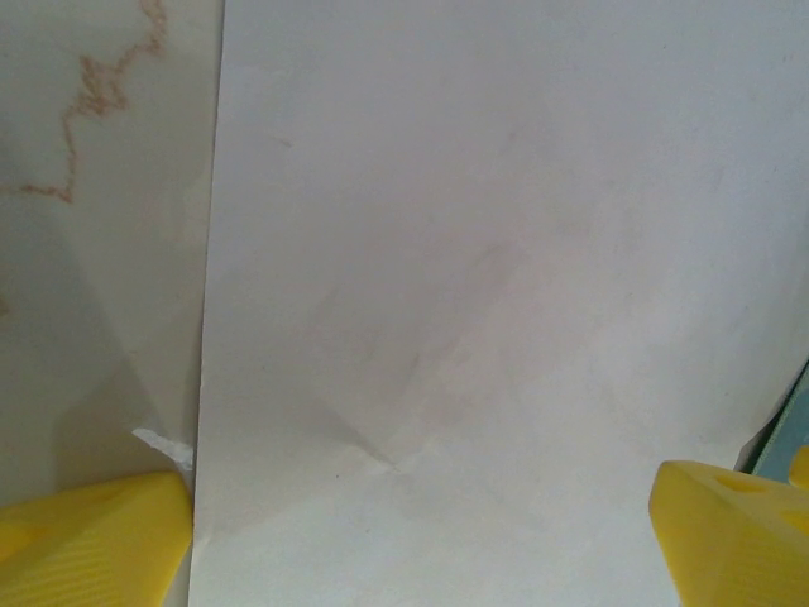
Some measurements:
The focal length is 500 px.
(1) What left-right and up-down translation of the end effector aligns it with the sheet seen at column 510, row 281, leaving depth alone, in inches? Round it. Just the number. Use signs: + is right and up.
Solution: (1, 1)
